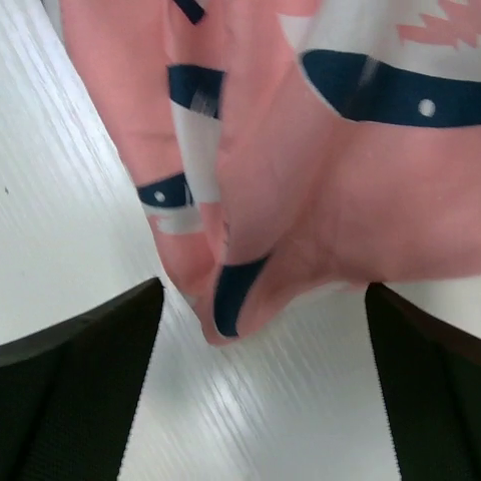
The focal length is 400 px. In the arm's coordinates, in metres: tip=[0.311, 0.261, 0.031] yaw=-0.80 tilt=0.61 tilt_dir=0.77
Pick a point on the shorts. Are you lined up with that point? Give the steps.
Shorts: at (241, 291)
Where the gripper would land if lowered vertically: (261, 282)
Error right in the image ≈ -0.008 m
Error up in the image ≈ -0.003 m
Image right, in the arm's axes = (cos(yaw), sin(yaw)) = (cos(-0.80), sin(-0.80)) = (0.697, -0.717)
Image up, in the arm's axes = (-sin(yaw), cos(yaw)) = (0.717, 0.697)
Move = error right × image right + error up × image up = -0.008 × (0.697, -0.717) + (-0.003) × (0.717, 0.697) = (-0.008, 0.004) m
New position = tip + move = (0.311, 0.261) + (-0.008, 0.004) = (0.303, 0.265) m
Distance to move = √((-0.008)² + 0.004²) = 0.009 m
Lined up (within 0.02 m)? 0.009 < 0.02, so yes
